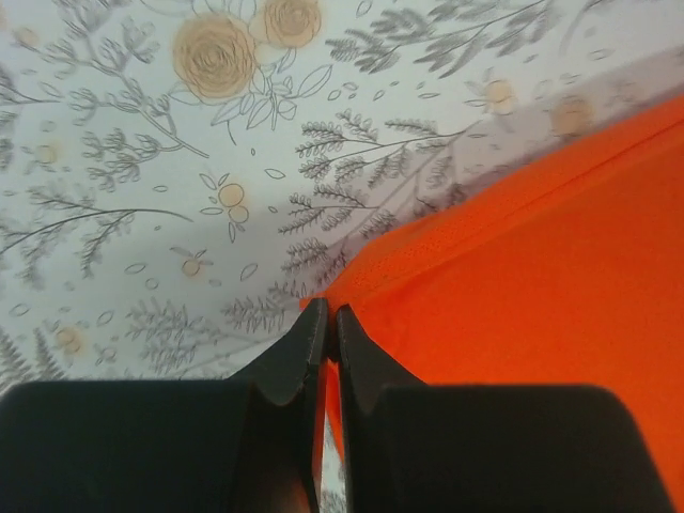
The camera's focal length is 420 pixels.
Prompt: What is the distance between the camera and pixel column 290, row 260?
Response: 21.2 cm

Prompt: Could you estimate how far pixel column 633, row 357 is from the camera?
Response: 22.8 cm

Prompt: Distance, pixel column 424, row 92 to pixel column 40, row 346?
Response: 23.7 cm

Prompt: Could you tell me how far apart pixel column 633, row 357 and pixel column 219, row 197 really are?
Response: 23.8 cm

